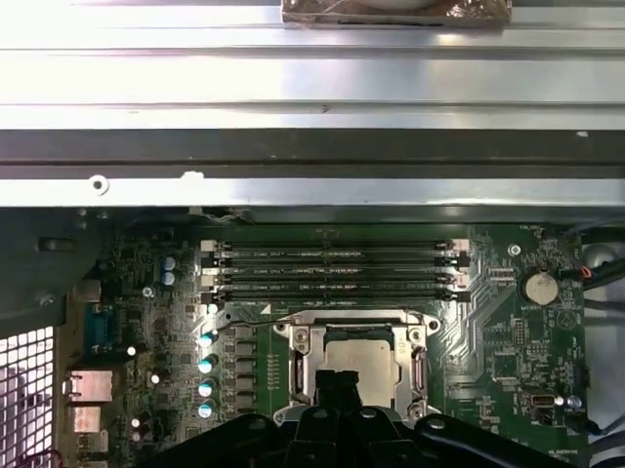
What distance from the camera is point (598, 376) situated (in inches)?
9.92

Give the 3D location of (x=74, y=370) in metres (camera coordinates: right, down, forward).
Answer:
(-0.128, 0.072, 0.208)

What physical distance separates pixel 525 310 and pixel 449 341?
5.2 cm

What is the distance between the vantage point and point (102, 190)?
0.092 m

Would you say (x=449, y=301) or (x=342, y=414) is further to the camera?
(x=449, y=301)

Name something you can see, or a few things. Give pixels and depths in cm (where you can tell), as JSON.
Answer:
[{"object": "cpu cover", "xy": [305, 352], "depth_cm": 23.4}, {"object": "thin lever wire", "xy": [244, 323]}]

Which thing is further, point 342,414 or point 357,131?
point 342,414

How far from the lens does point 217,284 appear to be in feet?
0.741

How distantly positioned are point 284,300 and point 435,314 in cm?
9.3

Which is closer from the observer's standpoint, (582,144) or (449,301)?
(582,144)

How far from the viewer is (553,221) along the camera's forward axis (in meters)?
0.241

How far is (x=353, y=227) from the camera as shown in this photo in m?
0.241

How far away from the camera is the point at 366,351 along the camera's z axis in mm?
230

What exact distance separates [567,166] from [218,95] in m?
0.233

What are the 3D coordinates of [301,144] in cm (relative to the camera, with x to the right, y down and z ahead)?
(-0.2, -2.2, 9.2)

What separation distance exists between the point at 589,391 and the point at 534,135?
0.782 feet

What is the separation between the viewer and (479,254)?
24.1 centimetres

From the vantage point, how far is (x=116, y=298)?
9.35 inches
